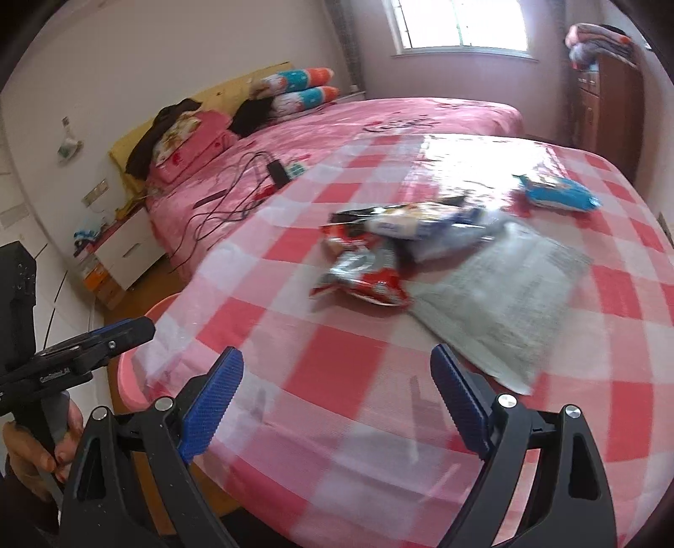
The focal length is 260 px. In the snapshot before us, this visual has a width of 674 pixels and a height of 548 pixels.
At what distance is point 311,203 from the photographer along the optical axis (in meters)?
0.34

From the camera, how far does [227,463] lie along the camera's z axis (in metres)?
0.12

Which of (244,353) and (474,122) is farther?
(474,122)

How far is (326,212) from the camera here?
30.9cm

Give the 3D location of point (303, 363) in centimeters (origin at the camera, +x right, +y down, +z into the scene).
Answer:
(-2.4, 5.8, 17.0)

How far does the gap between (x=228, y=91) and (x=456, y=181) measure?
2.35m

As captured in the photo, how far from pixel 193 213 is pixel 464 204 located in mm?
840

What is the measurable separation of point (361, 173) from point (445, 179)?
0.13 m

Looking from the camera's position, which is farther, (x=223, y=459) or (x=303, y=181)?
(x=303, y=181)

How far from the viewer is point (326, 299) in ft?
0.68

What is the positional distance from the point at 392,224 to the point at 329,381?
117mm

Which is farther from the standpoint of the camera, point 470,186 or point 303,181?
point 303,181

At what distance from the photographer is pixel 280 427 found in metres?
0.14

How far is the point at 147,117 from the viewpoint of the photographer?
1.32 meters

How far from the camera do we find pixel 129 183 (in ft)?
4.55

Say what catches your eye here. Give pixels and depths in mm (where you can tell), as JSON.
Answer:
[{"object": "blue packet", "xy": [555, 192]}, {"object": "grey bag", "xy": [501, 304], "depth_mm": 135}, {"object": "bench", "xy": [345, 421], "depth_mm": 135}, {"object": "red wrapper", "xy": [362, 273], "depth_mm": 182}, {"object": "white packet", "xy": [405, 221], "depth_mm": 178}]

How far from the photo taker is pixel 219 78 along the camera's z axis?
159.0cm

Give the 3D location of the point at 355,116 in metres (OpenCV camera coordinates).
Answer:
(0.089, -0.876, 1.204)
